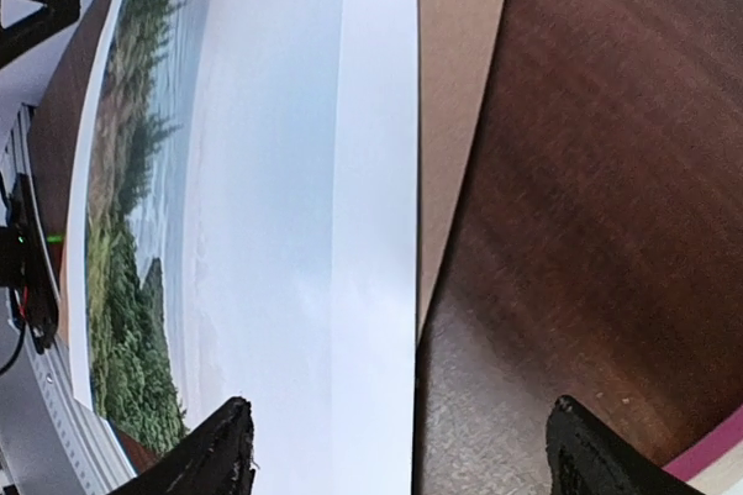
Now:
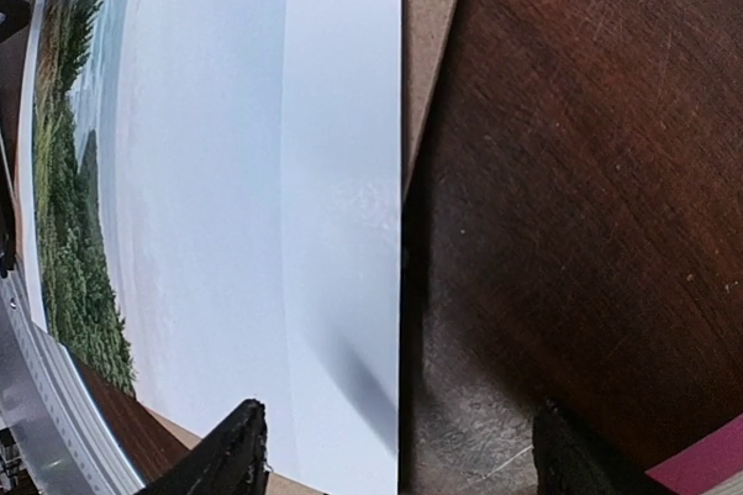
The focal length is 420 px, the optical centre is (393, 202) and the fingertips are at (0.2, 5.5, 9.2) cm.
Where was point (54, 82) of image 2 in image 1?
[111, 202]
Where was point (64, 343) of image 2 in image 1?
[112, 421]
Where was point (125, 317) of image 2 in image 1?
[186, 409]
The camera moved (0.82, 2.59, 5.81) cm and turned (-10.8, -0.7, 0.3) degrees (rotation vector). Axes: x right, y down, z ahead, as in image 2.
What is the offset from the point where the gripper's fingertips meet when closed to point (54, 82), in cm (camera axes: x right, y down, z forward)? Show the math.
Same point in image 1: (111, 202)
Lens distortion: too large to triangulate
Depth ≈ 18.3 cm
Right of the camera ≈ -19.9 cm
Down from the camera ≈ -7.1 cm
Offset = (right, down, depth) - fingertips = (-19.9, -7.1, 18.3) - (0.2, 5.5, 9.2) = (-20.1, -12.6, 9.1) cm
Is that point where the fingertips would close? no
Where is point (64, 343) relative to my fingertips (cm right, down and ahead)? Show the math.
Same point in image 1: (112, 421)
Lens distortion: too large to triangulate
Depth ≈ 19.7 cm
Right of the camera ≈ -20.7 cm
Down from the camera ≈ 8.9 cm
Offset = (right, down, depth) - fingertips = (-20.7, 8.9, 19.7) - (0.2, 5.5, 9.2) = (-20.9, 3.4, 10.5) cm
Is that point where the fingertips would close? no
